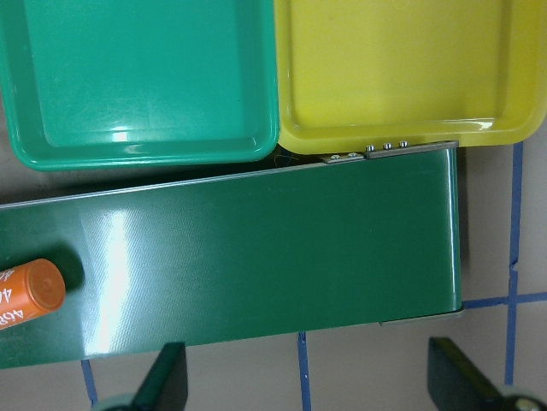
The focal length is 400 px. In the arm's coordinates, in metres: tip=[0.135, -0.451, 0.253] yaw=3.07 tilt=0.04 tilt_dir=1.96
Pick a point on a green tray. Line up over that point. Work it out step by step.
Green tray: pixel (113, 83)
Going straight down, the gripper lands at: (285, 239)
Error right in the image ≈ -0.160 m
Error up in the image ≈ 0.145 m
Image right, in the arm's axes = (cos(yaw), sin(yaw)) = (cos(3.07), sin(3.07)) = (-0.997, 0.072)
Image up, in the arm's axes = (-sin(yaw), cos(yaw)) = (-0.072, -0.997)
Move = error right · image right + error up · image up = -0.160 · (-0.997, 0.072) + 0.145 · (-0.072, -0.997) = (0.149, -0.156) m
Target = tip + move = (0.135, -0.451) + (0.149, -0.156) = (0.284, -0.607) m
Length of the move = √(0.149² + (-0.156)²) = 0.216 m
Lined up already (within 0.02 m)? 0.216 ≥ 0.02, so no
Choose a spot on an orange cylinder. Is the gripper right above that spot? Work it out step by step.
Orange cylinder: pixel (32, 286)
Going straight down, the gripper lands at: (285, 239)
Error right in the image ≈ -0.211 m
Error up in the image ≈ -0.028 m
Image right, in the arm's axes = (cos(yaw), sin(yaw)) = (cos(3.07), sin(3.07)) = (-0.997, 0.072)
Image up, in the arm's axes = (-sin(yaw), cos(yaw)) = (-0.072, -0.997)
Move = error right · image right + error up · image up = -0.211 · (-0.997, 0.072) + (-0.028) · (-0.072, -0.997) = (0.212, 0.013) m
Target = tip + move = (0.135, -0.451) + (0.212, 0.013) = (0.347, -0.438) m
Length of the move = √(0.212² + 0.013²) = 0.212 m
Lined up (within 0.02 m)? 0.212 ≥ 0.02, so no
